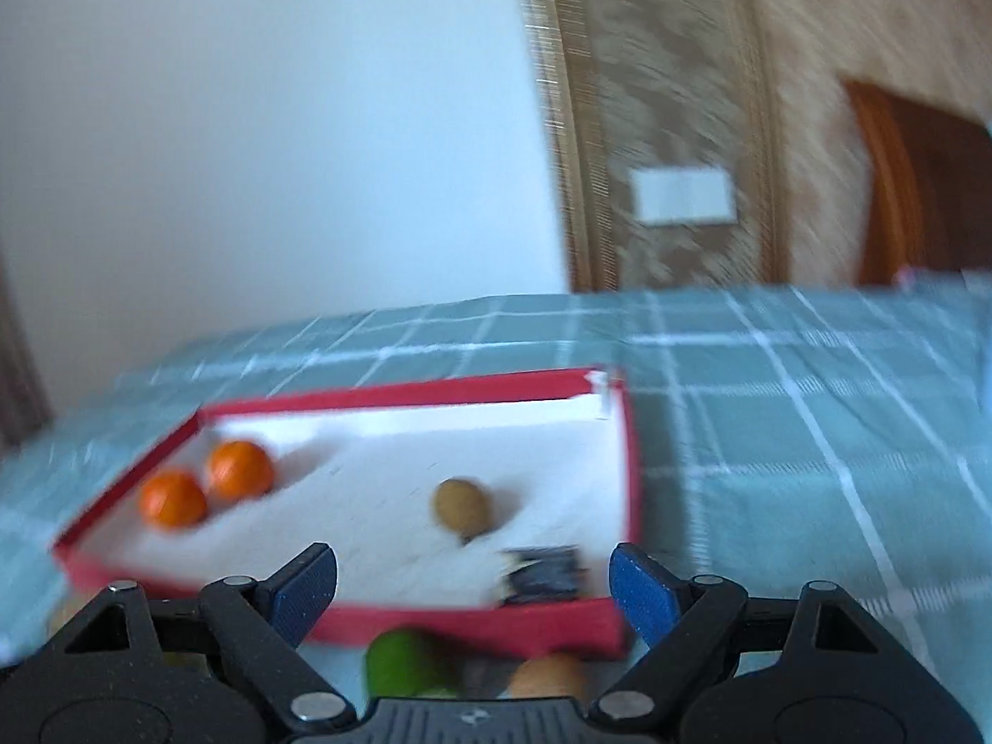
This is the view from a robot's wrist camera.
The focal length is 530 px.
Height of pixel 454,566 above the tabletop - 0.0 cm
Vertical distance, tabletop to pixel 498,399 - 2.1 cm
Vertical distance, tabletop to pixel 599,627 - 2.2 cm
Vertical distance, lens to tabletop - 16.6 cm
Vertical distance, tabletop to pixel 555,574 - 3.5 cm
